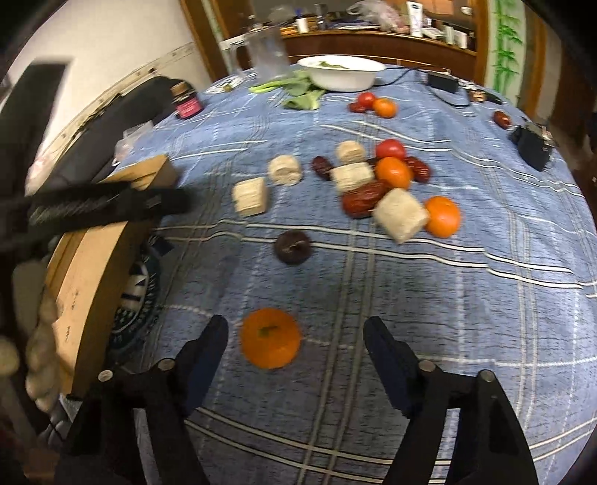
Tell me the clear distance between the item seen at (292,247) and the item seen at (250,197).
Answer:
4.1 centimetres
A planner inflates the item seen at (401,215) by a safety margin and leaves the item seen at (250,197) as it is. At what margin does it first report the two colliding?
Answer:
9.1 centimetres
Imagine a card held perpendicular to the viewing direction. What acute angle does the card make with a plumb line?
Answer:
55 degrees
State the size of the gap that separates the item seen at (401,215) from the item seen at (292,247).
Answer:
4.9 centimetres
